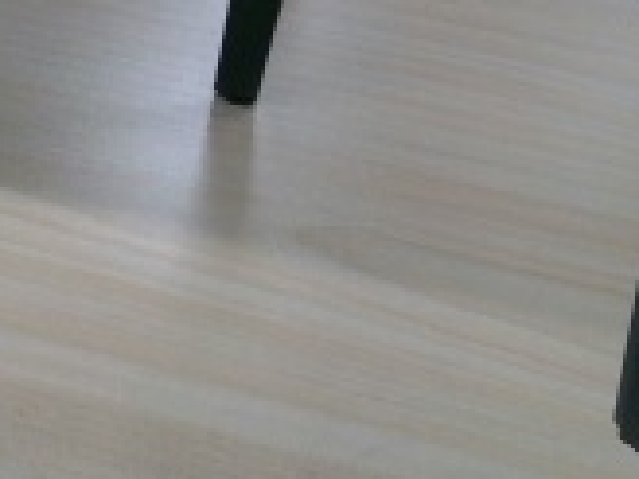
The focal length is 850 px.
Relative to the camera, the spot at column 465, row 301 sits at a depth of 0.31 m.
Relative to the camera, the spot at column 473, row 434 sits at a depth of 0.26 m.
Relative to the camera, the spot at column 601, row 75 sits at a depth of 0.48 m.
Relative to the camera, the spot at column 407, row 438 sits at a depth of 0.25 m.
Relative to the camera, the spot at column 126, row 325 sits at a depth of 0.26 m.
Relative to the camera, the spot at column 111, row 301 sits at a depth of 0.26 m.
